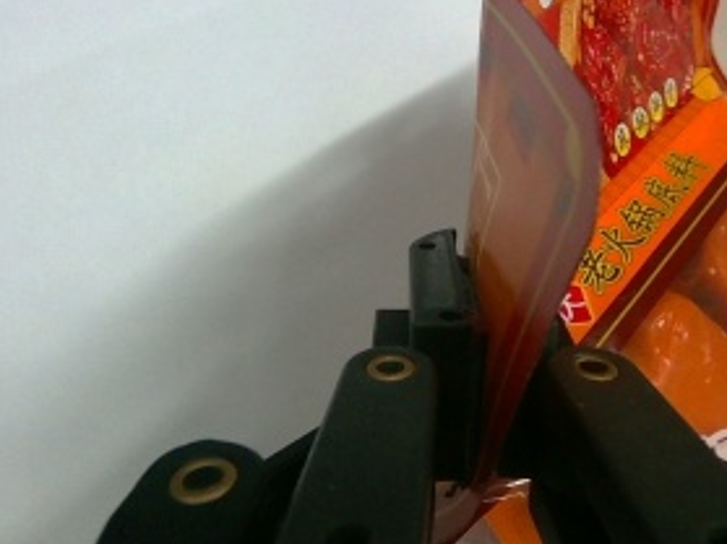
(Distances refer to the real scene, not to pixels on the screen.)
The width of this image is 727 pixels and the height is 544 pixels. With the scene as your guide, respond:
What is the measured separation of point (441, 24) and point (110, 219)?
0.529 ft

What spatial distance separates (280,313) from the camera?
16.3cm

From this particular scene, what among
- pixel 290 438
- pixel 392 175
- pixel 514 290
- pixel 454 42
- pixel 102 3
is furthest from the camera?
pixel 454 42

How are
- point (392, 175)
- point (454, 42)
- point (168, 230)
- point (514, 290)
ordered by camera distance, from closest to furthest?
point (514, 290)
point (168, 230)
point (392, 175)
point (454, 42)

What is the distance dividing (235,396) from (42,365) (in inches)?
1.88

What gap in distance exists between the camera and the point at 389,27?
239 mm

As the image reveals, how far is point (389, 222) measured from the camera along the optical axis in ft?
0.61

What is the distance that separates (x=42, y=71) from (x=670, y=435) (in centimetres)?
21.5

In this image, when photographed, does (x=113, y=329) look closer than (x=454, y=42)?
Yes

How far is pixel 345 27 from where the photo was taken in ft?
0.77

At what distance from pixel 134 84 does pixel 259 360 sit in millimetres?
112

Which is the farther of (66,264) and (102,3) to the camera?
(102,3)

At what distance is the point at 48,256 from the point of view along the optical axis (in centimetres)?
16.3

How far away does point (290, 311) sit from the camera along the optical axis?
0.16m

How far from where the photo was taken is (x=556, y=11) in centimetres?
10.5

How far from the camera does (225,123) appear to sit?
0.20m

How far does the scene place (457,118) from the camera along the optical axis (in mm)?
215

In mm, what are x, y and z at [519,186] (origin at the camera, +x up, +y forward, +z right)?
(12, 76, 21)

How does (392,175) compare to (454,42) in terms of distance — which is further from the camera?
(454,42)

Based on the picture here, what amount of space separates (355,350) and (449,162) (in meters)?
0.08

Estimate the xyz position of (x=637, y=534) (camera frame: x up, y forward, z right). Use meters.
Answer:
(-0.024, 0.050, 0.025)

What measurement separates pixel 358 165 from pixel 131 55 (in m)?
0.09

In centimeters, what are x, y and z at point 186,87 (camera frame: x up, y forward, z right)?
(6.5, 20.3, -6.2)
